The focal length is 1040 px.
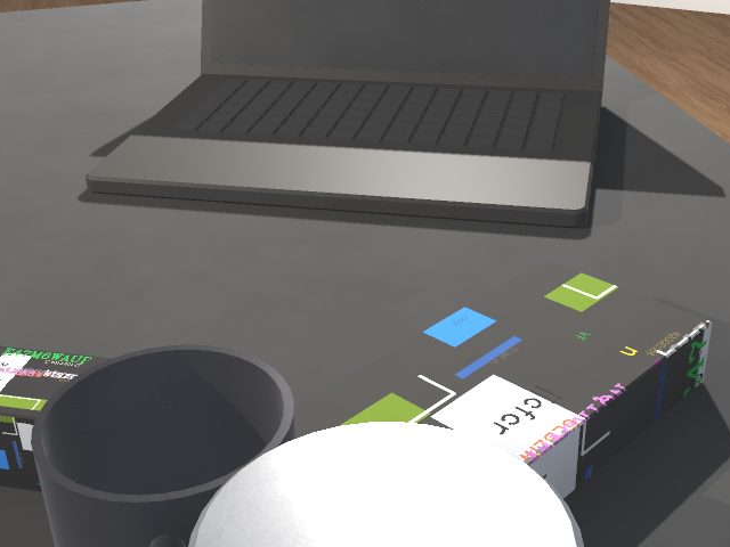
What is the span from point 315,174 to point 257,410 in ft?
1.084

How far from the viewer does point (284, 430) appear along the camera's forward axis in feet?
0.997

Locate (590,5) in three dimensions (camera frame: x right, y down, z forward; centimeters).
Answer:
(16.5, -19.7, 76.8)

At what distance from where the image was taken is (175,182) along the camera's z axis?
65.4cm

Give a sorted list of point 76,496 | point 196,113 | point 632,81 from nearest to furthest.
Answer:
point 76,496, point 196,113, point 632,81

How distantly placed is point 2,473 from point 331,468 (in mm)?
228

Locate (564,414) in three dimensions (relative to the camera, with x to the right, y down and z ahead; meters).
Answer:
(0.076, 0.054, 0.398)

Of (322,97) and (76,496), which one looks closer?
(76,496)

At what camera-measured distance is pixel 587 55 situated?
0.774 meters

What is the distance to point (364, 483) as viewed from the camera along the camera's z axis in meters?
0.232

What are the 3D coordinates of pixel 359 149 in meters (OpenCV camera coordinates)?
(-0.003, -0.082, 0.691)

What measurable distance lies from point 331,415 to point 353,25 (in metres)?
0.478

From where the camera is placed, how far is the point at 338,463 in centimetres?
23.9

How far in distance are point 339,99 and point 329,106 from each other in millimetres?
17

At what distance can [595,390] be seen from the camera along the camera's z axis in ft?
1.349

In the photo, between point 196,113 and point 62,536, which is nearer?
point 62,536

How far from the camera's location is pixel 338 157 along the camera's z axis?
68.0cm

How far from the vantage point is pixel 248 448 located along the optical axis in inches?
14.04

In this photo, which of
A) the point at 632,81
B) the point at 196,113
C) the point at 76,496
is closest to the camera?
the point at 76,496

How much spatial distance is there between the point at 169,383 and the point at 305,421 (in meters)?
0.069

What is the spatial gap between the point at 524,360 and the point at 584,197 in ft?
0.689

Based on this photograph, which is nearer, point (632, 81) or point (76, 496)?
point (76, 496)

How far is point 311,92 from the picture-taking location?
0.792m
